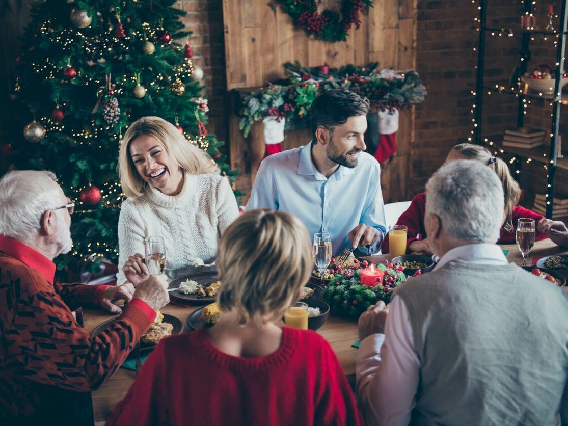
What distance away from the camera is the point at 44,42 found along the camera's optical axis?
349 centimetres

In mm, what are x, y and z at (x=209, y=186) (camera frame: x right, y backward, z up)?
(-338, -2799, 118)

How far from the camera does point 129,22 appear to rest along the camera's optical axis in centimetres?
367

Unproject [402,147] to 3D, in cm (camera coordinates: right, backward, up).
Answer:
(104, -539, 58)

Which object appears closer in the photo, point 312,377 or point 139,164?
point 312,377

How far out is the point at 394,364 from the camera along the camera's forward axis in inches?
57.1

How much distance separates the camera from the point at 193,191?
276 cm

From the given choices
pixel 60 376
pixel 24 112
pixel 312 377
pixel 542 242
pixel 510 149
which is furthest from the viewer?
pixel 510 149

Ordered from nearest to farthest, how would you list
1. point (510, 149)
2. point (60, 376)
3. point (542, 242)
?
point (60, 376), point (542, 242), point (510, 149)

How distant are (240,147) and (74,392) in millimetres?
3232

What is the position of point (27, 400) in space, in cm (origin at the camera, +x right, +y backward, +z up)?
(-73, -178, -54)

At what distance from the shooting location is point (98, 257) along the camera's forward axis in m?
3.79

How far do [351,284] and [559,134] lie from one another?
3.94m

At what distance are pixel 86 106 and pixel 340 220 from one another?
1699mm

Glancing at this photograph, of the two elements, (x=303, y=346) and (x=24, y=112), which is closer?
(x=303, y=346)

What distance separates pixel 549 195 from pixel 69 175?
3.26m

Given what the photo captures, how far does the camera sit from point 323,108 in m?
2.87

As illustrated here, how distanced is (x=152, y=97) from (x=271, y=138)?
125cm

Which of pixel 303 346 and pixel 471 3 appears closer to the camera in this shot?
pixel 303 346

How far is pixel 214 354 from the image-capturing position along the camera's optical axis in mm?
1277

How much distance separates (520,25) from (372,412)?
4.79 m

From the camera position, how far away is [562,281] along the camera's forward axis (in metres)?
2.18

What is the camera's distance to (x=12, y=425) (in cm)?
179
